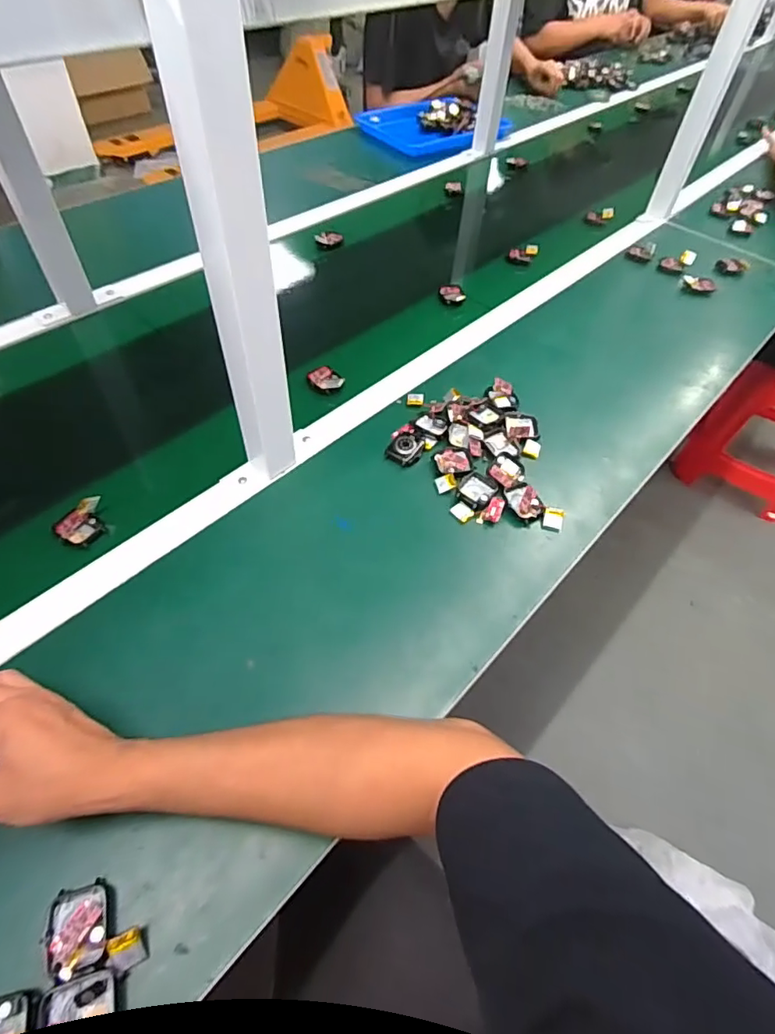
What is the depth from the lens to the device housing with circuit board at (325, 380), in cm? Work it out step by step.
Opposite edges: (306, 380), (345, 380)
Physical size across the line of sight: about 5.1 cm
Size in pixels = 345 - 306 = 39 px
Focal length: about 520 px
Depth = focal length * physical size / size in pixels = 520 * 5.1 / 39 = 68.0 cm
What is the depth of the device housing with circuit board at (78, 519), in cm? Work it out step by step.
Opposite edges: (57, 538), (101, 498)
Physical size across the line of sight: about 6.1 cm
Size in pixels = sqrt((101 - 57)^2 + (538 - 498)^2) = 59 px
Depth = focal length * physical size / size in pixels = 520 * 6.1 / 59 = 53.8 cm
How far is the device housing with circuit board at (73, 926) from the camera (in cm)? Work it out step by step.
Opposite edges: (66, 890), (66, 981)
Physical size across the line of sight: about 6.0 cm
Size in pixels = 981 - 890 = 91 px
Depth = focal length * physical size / size in pixels = 520 * 6.0 / 91 = 34.3 cm
